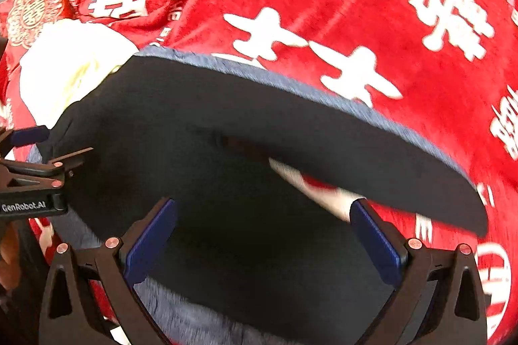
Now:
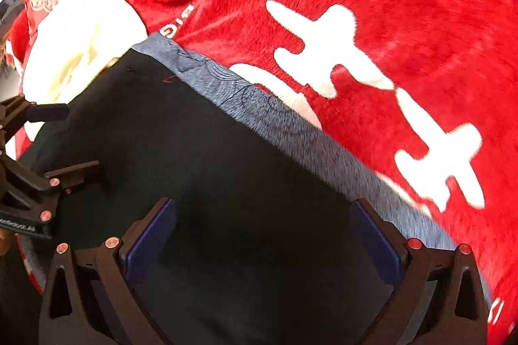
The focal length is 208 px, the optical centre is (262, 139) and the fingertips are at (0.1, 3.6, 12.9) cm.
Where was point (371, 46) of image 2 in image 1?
[289, 24]
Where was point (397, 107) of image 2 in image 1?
[313, 53]
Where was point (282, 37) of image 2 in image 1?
[237, 34]
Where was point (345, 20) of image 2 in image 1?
[273, 15]
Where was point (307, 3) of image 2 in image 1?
[249, 10]
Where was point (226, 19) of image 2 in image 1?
[198, 31]
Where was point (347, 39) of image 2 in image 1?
[276, 25]
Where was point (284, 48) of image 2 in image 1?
[239, 40]
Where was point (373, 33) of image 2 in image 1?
[288, 17]
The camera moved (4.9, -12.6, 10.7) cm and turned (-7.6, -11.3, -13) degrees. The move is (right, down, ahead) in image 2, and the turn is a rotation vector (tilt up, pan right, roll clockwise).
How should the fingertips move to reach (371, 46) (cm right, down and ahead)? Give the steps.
In image 1: (289, 24)
Lens distortion: too large to triangulate
Depth by eye ≈ 16.1 cm
Right of the camera ≈ 10.3 cm
Down from the camera ≈ -8.7 cm
From the fingertips = (right, down, depth) - fingertips = (10.3, -8.7, 16.1) - (0.1, 3.6, 12.9) = (10.2, -12.3, 3.2) cm
Between the fingers? no
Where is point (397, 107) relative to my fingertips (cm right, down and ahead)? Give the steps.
In image 1: (313, 53)
Lens distortion: too large to triangulate
Depth by eye ≈ 17.0 cm
Right of the camera ≈ 13.2 cm
Down from the camera ≈ -3.1 cm
From the fingertips = (right, down, depth) - fingertips = (13.2, -3.1, 17.0) - (0.1, 3.6, 12.9) = (13.1, -6.7, 4.1) cm
Between the fingers? no
